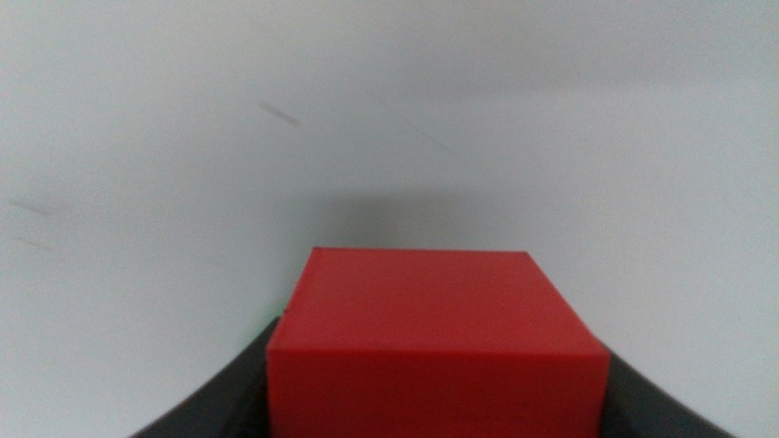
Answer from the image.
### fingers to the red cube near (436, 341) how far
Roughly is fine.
4cm.

